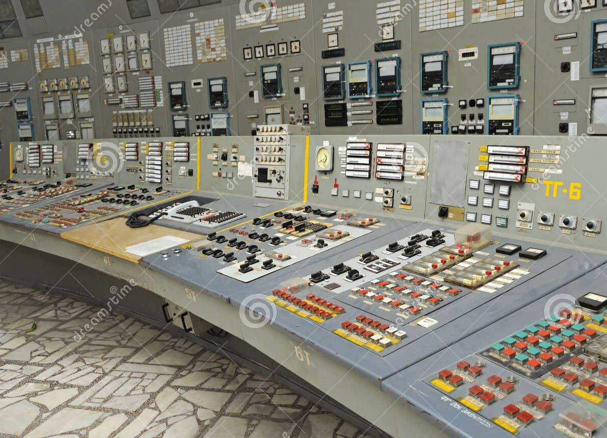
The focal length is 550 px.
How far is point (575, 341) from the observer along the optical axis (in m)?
1.51

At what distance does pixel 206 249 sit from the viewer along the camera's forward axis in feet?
9.50

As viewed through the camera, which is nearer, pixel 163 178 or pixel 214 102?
pixel 163 178

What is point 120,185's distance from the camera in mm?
4962

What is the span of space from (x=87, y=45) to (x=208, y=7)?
1.95 metres

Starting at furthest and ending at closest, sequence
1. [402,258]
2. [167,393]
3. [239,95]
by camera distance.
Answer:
[239,95]
[167,393]
[402,258]

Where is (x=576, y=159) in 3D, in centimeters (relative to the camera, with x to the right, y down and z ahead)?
(113, -25, 221)

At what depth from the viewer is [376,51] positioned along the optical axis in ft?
16.1

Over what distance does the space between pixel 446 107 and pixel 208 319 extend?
3018 millimetres

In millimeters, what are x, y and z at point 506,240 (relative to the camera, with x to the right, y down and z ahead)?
(910, 95, 2400)

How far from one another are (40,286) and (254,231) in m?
3.38

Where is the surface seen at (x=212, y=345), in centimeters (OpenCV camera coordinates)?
(-64, 89, 384)

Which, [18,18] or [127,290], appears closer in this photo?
[127,290]

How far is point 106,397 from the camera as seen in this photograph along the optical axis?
3310mm

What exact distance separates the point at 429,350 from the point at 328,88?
407cm

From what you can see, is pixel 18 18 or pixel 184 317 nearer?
pixel 184 317

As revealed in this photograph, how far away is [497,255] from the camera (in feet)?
7.36

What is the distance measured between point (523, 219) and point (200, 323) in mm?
2161

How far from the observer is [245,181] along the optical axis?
3912 mm

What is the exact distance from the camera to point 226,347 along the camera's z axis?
3.71 m

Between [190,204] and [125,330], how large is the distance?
4.24 feet

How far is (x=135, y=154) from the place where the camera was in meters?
4.90

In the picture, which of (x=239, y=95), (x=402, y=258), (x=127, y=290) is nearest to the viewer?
(x=402, y=258)
